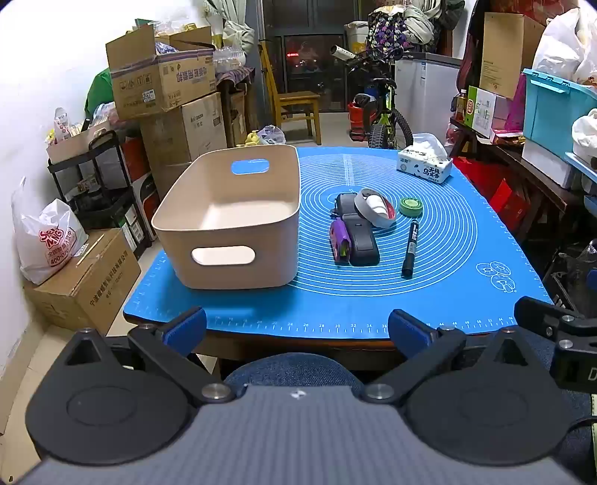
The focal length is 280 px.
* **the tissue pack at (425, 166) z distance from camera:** 636 mm.
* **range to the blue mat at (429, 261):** 416 mm.
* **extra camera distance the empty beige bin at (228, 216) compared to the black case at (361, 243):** 126 mm.
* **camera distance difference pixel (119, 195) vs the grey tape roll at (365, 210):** 572 mm.
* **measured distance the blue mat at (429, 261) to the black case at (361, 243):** 119 mm.
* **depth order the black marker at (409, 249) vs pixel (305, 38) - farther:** Pixel (305, 38).
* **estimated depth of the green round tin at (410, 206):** 518 mm.
